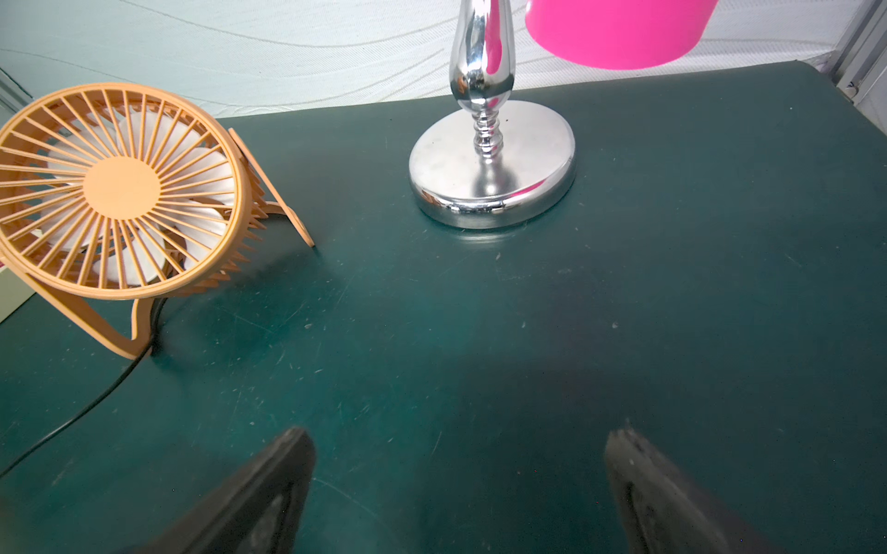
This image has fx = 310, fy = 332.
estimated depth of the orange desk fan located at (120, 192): 19.6 cm.
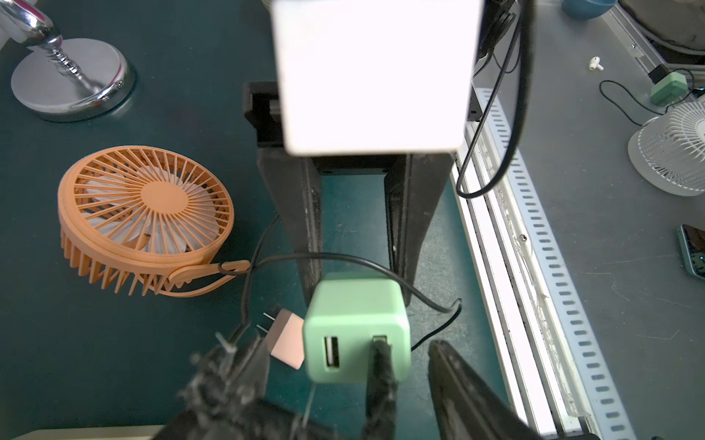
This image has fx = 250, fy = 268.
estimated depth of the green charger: 9.3 cm.
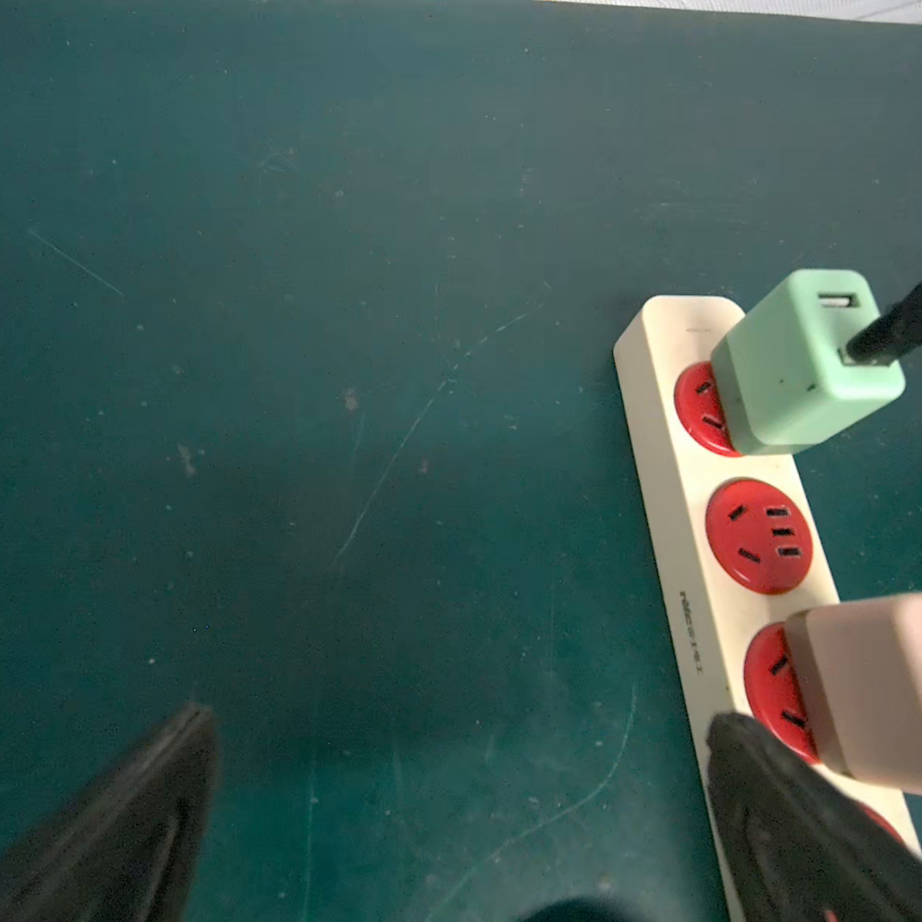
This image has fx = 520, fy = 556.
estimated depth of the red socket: 17.0 cm.
